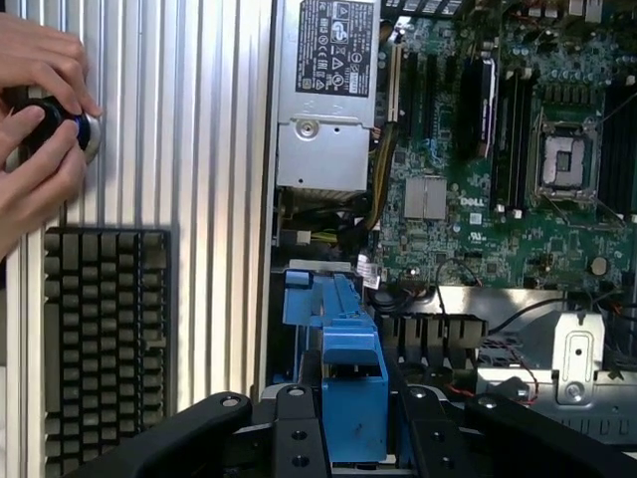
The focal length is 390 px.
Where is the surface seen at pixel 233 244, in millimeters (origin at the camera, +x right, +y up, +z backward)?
(-95, -1, -440)

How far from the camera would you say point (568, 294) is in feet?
1.455

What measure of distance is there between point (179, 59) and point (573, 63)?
0.434m

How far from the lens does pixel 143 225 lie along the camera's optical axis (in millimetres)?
432

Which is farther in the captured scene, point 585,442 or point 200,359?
point 200,359

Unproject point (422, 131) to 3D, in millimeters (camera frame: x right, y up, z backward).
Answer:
(113, 121, -422)

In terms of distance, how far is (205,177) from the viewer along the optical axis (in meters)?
0.435

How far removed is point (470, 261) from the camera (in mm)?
432

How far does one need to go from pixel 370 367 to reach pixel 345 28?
23.4 centimetres

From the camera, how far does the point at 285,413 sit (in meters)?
0.098

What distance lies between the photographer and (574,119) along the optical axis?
0.430 metres

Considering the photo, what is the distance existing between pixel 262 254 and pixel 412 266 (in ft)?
0.704

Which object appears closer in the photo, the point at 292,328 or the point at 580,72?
the point at 292,328

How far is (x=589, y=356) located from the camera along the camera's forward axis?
1.175 feet

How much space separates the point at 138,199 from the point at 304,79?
0.846 feet

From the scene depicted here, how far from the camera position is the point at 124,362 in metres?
0.407

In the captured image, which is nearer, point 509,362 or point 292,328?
point 292,328

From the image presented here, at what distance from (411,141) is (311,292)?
0.226 m

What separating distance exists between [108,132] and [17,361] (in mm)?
276

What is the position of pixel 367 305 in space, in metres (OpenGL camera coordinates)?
(0.055, -0.068, -0.431)

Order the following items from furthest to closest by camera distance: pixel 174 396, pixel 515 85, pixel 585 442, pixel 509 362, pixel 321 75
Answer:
1. pixel 174 396
2. pixel 515 85
3. pixel 509 362
4. pixel 321 75
5. pixel 585 442

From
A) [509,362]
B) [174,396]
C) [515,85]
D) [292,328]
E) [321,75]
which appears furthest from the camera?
[174,396]

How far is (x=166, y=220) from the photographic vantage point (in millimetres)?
434
